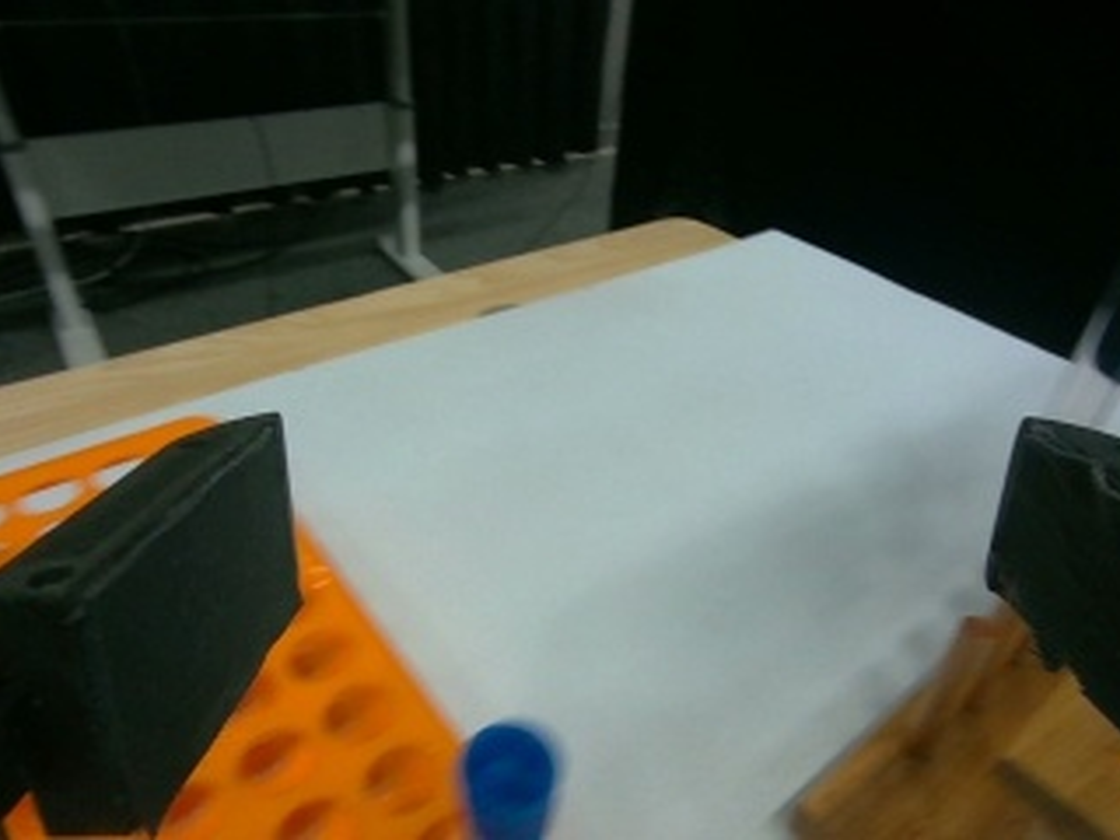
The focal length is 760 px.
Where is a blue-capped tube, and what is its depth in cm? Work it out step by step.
Pixel: (509, 778)
Edges: (463, 780), (558, 780)
Size in the image = 558 - 463 = 95 px
Physical size ~ 1.5 cm
Distance from the camera = focal length * physical size / size in the image = 760 * 1.5 / 95 = 12.0 cm
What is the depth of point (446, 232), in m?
2.130
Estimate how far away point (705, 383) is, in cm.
42.9
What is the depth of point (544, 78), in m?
2.439
